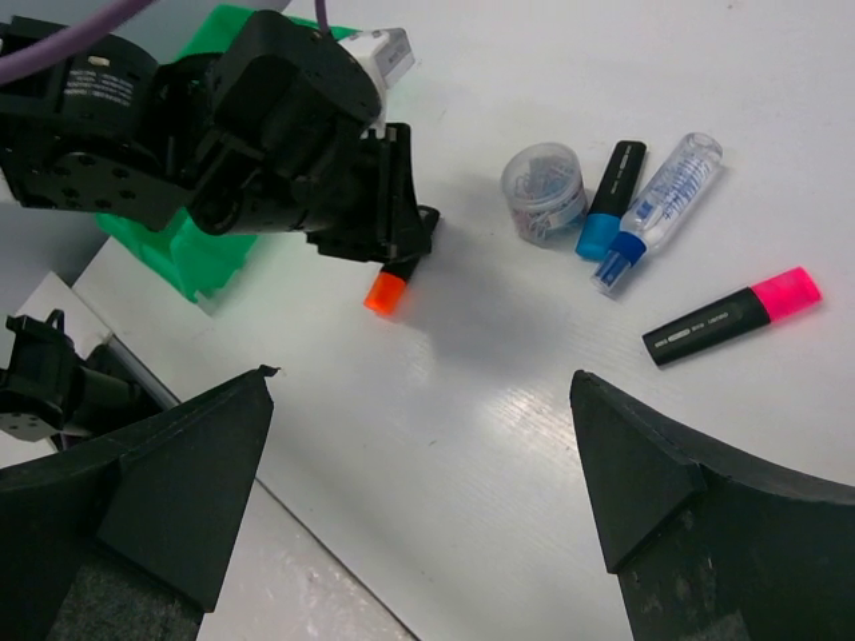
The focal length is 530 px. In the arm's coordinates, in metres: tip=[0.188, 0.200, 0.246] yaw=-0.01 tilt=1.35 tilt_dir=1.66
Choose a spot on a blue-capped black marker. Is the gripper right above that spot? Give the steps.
Blue-capped black marker: at (611, 200)
Going straight down, the gripper lands at: (578, 490)
Error right in the picture ≈ 0.051 m
Error up in the picture ≈ 0.206 m
Picture right, in the arm's axes = (cos(yaw), sin(yaw)) = (cos(-0.01), sin(-0.01)) = (1.000, -0.010)
Picture up, in the arm's axes = (-sin(yaw), cos(yaw)) = (0.010, 1.000)
Move = error right * picture right + error up * picture up = 0.051 * (1.000, -0.010) + 0.206 * (0.010, 1.000) = (0.053, 0.205) m
Target = tip + move = (0.188, 0.200) + (0.053, 0.205) = (0.241, 0.405) m
Length of the move = sqrt(0.053^2 + 0.205^2) = 0.212 m
Lined up (within 0.02 m)? 0.212 >= 0.02, so no
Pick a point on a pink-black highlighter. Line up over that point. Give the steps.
Pink-black highlighter: at (734, 317)
Going straight down, the gripper lands at: (578, 490)
Error right in the picture ≈ 0.111 m
Error up in the picture ≈ 0.097 m
Picture right, in the arm's axes = (cos(yaw), sin(yaw)) = (cos(-0.01), sin(-0.01)) = (1.000, -0.010)
Picture up, in the arm's axes = (-sin(yaw), cos(yaw)) = (0.010, 1.000)
Move = error right * picture right + error up * picture up = 0.111 * (1.000, -0.010) + 0.097 * (0.010, 1.000) = (0.112, 0.096) m
Target = tip + move = (0.188, 0.200) + (0.112, 0.096) = (0.300, 0.296) m
Length of the move = sqrt(0.112^2 + 0.096^2) = 0.148 m
Lined up to begin with (within 0.02 m)? 0.148 >= 0.02, so no
